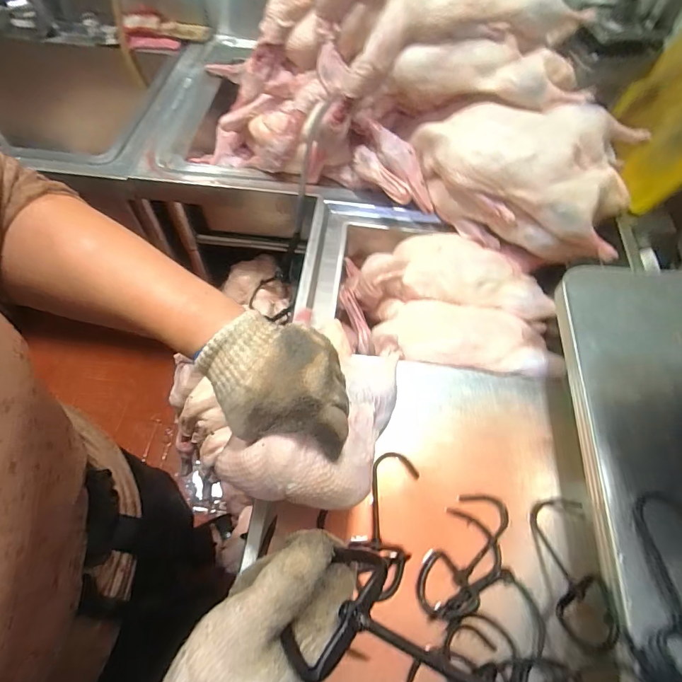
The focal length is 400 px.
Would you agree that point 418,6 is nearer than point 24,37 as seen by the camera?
Yes

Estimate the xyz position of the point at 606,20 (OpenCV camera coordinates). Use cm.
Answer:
(40.0, -48.3, 60.4)

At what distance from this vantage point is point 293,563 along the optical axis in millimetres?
215

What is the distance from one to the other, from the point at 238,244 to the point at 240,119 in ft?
0.890

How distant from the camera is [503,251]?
26.85 inches

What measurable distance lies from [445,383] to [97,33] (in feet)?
3.974

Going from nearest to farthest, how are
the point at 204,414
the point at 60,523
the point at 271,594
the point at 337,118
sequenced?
the point at 271,594 → the point at 60,523 → the point at 337,118 → the point at 204,414

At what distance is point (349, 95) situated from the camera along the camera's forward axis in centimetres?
63.0

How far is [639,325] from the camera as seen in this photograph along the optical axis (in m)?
0.501

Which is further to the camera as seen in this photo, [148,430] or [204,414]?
[148,430]

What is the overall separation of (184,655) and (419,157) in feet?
2.233

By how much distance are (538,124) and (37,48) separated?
126.0cm

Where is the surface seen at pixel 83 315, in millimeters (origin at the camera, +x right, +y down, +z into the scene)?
(-191, -19, 298)

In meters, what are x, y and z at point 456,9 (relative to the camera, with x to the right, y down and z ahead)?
(0.158, -0.453, 0.549)

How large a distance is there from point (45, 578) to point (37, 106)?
1.446m

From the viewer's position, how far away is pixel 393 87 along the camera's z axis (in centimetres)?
62.7

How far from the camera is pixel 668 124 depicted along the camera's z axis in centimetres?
69.1

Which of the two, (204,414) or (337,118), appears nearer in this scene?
(337,118)

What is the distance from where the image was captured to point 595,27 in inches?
23.95

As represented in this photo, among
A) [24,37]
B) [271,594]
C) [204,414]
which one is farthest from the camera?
[24,37]

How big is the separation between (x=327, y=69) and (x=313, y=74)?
0.122ft

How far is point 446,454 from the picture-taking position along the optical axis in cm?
51.8

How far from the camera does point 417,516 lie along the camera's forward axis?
1.561 feet
